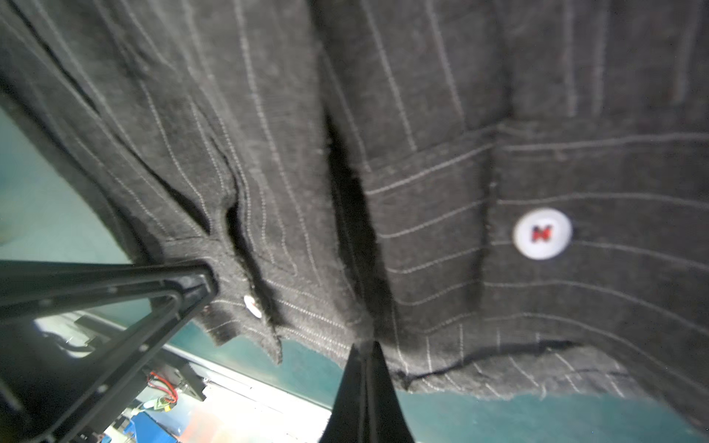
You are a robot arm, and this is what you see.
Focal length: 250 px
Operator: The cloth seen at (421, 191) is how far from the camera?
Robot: ~6.6 cm
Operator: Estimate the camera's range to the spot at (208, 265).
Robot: ~13.1 cm
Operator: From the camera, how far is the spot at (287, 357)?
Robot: ~17.2 cm
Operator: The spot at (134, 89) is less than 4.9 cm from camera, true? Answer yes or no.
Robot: No
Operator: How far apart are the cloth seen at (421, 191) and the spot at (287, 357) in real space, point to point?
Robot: ~16.0 cm
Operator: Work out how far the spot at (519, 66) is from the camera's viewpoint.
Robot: ~4.7 cm
